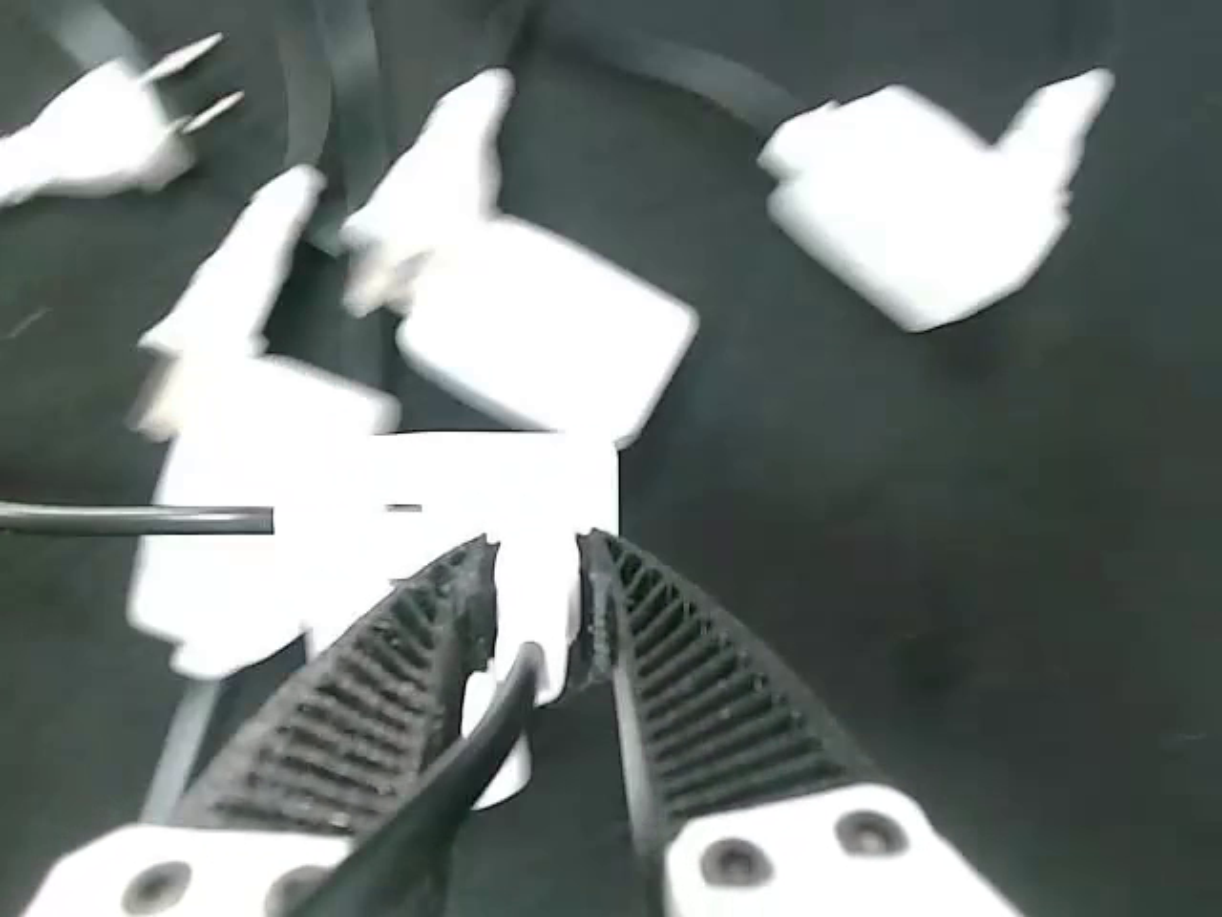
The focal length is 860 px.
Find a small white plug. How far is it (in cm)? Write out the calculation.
Pixel: (440, 190)
Edges: (350, 308), (509, 100)
Size in the image = √((509 - 350)² + (308 - 100)²) = 262 px
Real size ≈ 6.0 cm
Distance = focal length × real size / size in the image = 860 × 6.0 / 262 = 19.7 cm
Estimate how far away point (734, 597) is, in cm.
19.1
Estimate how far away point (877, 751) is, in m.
0.191
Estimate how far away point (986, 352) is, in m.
0.205
